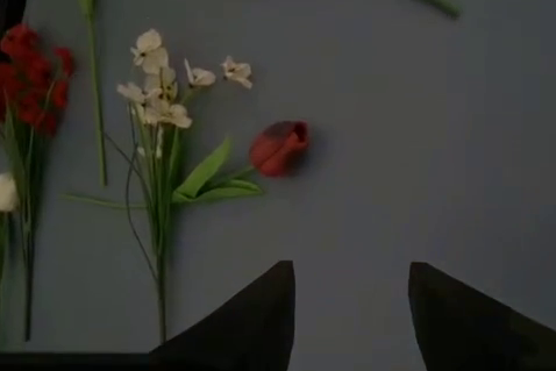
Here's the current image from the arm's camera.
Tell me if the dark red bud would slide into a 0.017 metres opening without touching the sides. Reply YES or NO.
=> NO
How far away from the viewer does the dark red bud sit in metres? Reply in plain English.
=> The depth is 0.257 metres.
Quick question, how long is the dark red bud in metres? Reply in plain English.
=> I'd say 0.045 metres.
